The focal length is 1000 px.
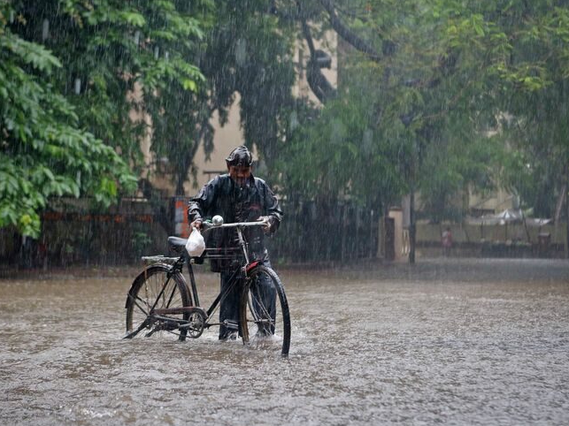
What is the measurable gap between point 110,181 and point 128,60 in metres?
2.80

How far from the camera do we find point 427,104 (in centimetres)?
2438

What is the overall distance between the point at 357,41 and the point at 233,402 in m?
21.5

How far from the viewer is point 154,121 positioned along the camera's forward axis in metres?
24.1

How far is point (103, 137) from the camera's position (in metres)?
20.8

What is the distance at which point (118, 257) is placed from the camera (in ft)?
86.8

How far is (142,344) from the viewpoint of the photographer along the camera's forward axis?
868 cm

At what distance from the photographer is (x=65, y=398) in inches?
237

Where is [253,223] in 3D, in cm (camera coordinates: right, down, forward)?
(-26, 9, 839)

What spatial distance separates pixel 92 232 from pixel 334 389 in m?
20.6

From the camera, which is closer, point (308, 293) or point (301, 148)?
point (308, 293)

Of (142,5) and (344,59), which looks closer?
(142,5)

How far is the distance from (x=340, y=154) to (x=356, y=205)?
278 inches

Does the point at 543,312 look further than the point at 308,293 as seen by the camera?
No

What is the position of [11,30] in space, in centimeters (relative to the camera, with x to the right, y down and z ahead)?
(-544, -363, 1979)

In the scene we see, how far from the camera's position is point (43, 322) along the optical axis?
1084cm

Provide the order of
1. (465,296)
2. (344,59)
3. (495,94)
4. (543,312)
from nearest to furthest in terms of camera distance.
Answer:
1. (543,312)
2. (465,296)
3. (495,94)
4. (344,59)

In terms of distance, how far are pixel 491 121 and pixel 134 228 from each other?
9828mm

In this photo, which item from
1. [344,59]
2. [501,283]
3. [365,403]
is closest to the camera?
[365,403]

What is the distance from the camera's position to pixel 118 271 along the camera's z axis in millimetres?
22811

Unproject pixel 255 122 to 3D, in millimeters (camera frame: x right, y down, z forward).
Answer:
(-820, -2547, 28091)

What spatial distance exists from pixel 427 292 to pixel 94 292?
17.8 ft

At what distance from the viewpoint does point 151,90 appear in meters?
20.6
